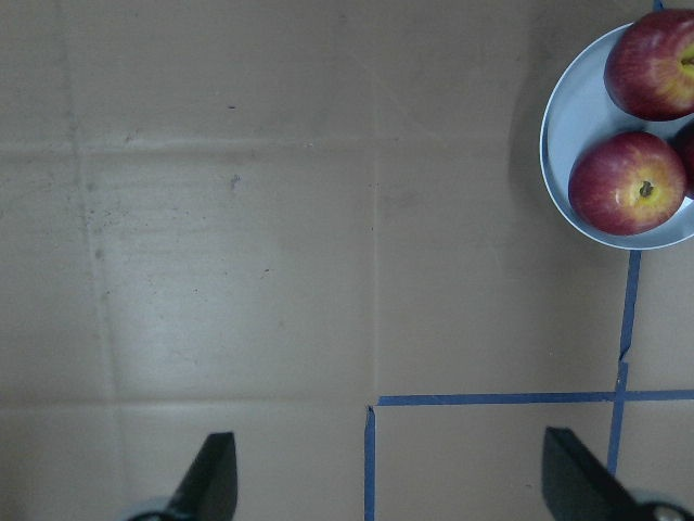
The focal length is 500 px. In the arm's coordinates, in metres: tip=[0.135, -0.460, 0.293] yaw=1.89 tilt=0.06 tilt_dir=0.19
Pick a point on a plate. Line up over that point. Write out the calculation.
Plate: pixel (581, 116)
Where the gripper would land: (366, 277)
Error right in the image ~ 0.180 m
Error up in the image ~ 0.135 m
Image right, in the arm's axes = (cos(yaw), sin(yaw)) = (cos(1.89), sin(1.89)) = (-0.314, 0.949)
Image up, in the arm's axes = (-sin(yaw), cos(yaw)) = (-0.949, -0.314)
Move = error right * image right + error up * image up = 0.180 * (-0.314, 0.949) + 0.135 * (-0.949, -0.314) = (-0.185, 0.128) m
Target = tip + move = (0.135, -0.460) + (-0.185, 0.128) = (-0.050, -0.332) m
Length of the move = sqrt((-0.185)**2 + 0.128**2) = 0.225 m
Lined up to begin with (within 0.02 m)? 0.225 >= 0.02, so no
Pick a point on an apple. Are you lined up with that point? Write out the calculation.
Apple: pixel (627, 181)
Where the gripper would land: (366, 277)
Error right in the image ~ 0.188 m
Error up in the image ~ 0.081 m
Image right, in the arm's axes = (cos(yaw), sin(yaw)) = (cos(1.89), sin(1.89)) = (-0.314, 0.949)
Image up, in the arm's axes = (-sin(yaw), cos(yaw)) = (-0.949, -0.314)
Move = error right * image right + error up * image up = 0.188 * (-0.314, 0.949) + 0.081 * (-0.949, -0.314) = (-0.136, 0.153) m
Target = tip + move = (0.135, -0.460) + (-0.136, 0.153) = (-0.001, -0.307) m
Length of the move = sqrt((-0.136)**2 + 0.153**2) = 0.205 m
Lined up (within 0.02 m)? 0.205 >= 0.02, so no
